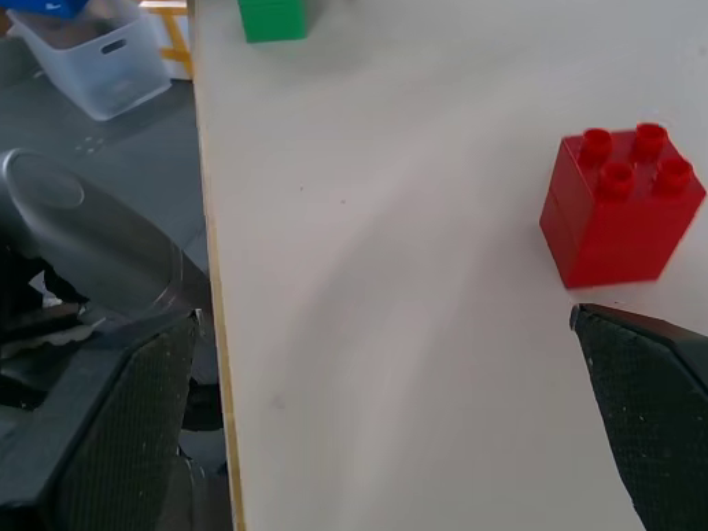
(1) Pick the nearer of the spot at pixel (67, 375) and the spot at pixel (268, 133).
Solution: spot at pixel (67, 375)
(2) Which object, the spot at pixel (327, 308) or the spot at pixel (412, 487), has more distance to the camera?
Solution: spot at pixel (327, 308)
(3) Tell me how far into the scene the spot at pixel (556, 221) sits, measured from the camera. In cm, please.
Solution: 18.0
